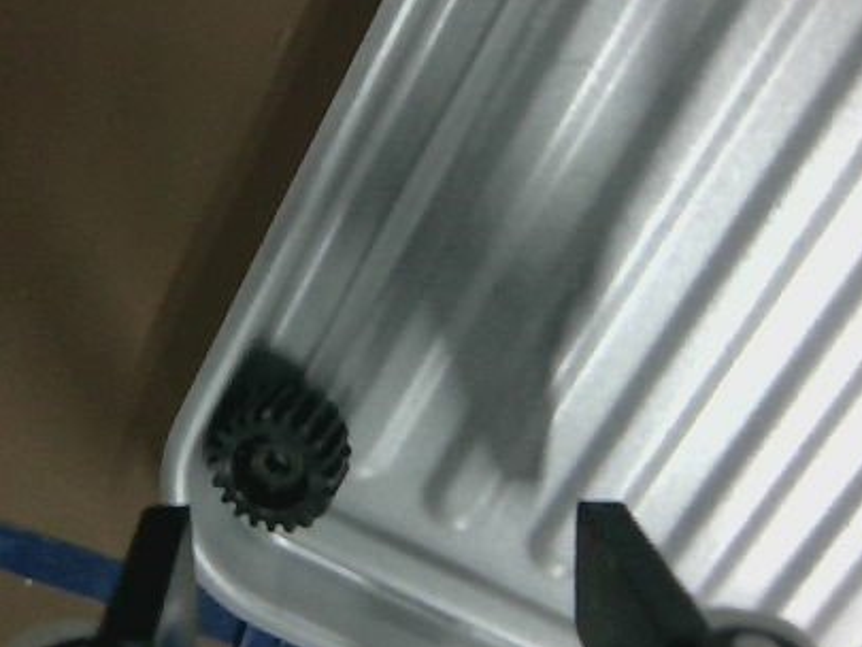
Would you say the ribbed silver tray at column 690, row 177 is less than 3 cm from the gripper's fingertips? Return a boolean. false
